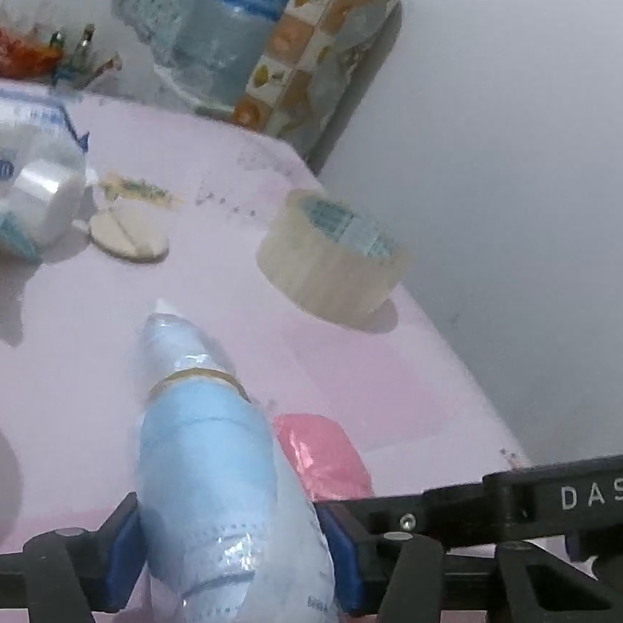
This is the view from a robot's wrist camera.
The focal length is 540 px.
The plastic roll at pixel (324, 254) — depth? About 33.4 cm from the camera.
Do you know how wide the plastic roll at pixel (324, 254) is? About 9.3 cm across.
